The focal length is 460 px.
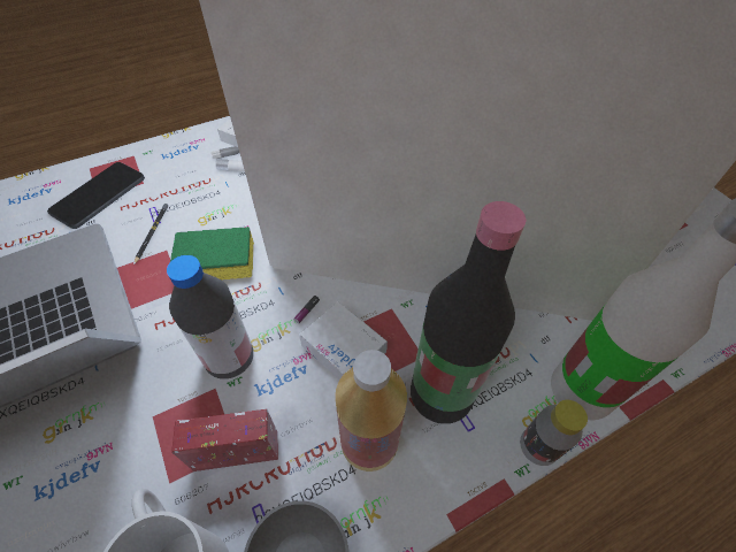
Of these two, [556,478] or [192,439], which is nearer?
[192,439]

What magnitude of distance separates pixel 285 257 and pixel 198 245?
12.4cm

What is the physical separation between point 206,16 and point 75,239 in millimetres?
442

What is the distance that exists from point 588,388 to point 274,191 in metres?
0.409

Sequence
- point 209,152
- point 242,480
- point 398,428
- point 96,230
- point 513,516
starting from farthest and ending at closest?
point 513,516 → point 209,152 → point 96,230 → point 242,480 → point 398,428

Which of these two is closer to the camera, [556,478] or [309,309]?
[309,309]

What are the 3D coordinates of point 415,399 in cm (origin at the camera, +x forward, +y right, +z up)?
(52.5, 5.5, -14.2)

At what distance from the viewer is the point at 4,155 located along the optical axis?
1.984 m

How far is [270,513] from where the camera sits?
44.2 centimetres

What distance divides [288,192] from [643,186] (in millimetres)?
367

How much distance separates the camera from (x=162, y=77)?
7.752 ft

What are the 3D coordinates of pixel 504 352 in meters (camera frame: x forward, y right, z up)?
(0.583, 0.173, -0.097)

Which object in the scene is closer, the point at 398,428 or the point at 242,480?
the point at 398,428

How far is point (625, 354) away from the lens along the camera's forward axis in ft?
1.379

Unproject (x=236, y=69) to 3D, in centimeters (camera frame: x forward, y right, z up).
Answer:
(41.8, -12.0, 18.8)

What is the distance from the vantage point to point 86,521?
1.526 ft

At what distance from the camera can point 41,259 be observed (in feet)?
2.138

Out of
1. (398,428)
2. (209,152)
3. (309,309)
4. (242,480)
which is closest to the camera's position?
(398,428)

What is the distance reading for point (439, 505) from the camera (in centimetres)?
47.7

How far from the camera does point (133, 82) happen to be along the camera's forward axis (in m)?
2.335

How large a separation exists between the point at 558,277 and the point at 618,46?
281mm

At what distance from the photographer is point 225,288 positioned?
1.570 ft

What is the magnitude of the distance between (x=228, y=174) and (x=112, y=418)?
424mm
